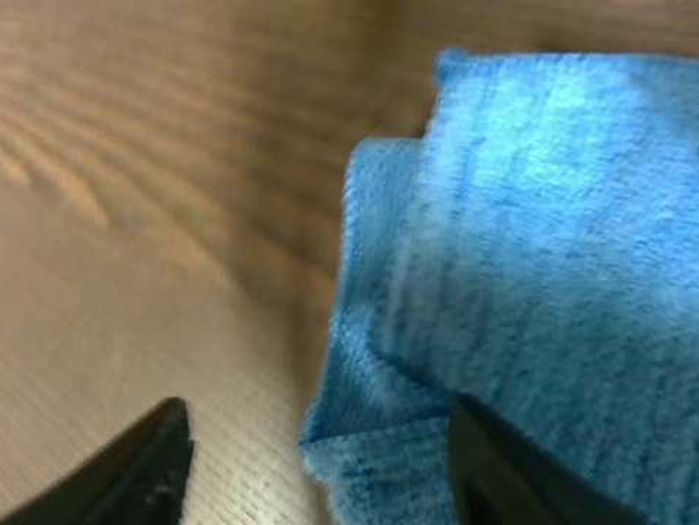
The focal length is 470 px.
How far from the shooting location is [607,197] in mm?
108

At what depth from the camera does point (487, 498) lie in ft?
0.208

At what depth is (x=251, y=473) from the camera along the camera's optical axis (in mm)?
143

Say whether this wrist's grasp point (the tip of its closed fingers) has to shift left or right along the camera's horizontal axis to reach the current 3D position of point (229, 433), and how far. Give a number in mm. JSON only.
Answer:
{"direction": "left", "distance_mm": 31}

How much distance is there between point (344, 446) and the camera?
11.3 cm

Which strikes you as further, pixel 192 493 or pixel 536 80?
pixel 192 493

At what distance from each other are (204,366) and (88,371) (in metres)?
0.054

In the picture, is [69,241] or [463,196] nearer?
[463,196]

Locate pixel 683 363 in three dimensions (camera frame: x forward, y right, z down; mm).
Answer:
(99, 66, 20)

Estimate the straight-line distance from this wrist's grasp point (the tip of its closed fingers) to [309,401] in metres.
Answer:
0.048

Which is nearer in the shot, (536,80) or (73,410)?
(536,80)

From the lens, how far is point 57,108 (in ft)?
0.695

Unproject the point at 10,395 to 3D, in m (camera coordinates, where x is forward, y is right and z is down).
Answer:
(0.185, -0.141, 0.056)

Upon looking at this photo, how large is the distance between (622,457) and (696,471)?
0.47 inches

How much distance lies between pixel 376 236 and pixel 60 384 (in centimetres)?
14.3

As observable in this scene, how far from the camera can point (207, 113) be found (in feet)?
0.585

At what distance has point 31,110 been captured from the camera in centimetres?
21.9

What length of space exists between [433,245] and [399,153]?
0.087ft

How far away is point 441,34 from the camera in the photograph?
0.151 metres

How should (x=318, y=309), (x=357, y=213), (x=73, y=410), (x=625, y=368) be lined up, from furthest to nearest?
(x=73, y=410) > (x=318, y=309) > (x=357, y=213) > (x=625, y=368)

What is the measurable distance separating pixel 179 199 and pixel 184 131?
0.028 m

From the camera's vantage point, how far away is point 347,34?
0.163 metres

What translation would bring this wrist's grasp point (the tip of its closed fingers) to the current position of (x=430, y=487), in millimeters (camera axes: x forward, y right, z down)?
(14, 26, 17)

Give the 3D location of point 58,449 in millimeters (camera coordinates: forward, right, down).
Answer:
(171, -111, 71)

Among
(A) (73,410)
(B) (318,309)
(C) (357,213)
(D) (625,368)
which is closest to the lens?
(D) (625,368)

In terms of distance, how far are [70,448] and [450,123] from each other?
17.4 centimetres

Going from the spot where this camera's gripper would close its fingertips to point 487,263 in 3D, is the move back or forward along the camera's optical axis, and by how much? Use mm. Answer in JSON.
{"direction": "forward", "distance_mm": 17}
